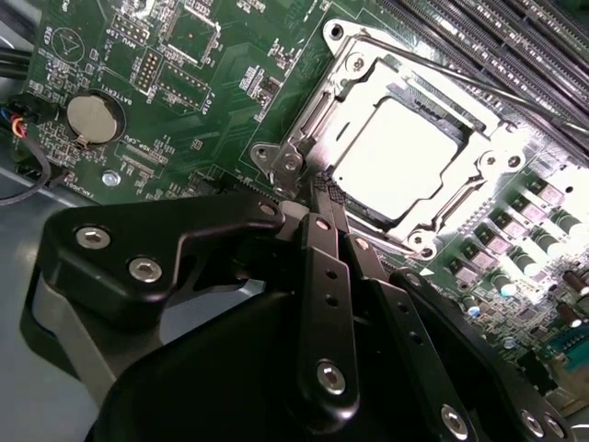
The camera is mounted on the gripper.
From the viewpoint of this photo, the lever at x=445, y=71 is 5 in away.
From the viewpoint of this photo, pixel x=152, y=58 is 6 in away.
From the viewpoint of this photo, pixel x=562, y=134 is 6 in away.
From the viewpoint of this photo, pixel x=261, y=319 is 3 in away.
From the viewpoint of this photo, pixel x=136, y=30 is 5 in away.
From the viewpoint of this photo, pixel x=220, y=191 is 6 in away.
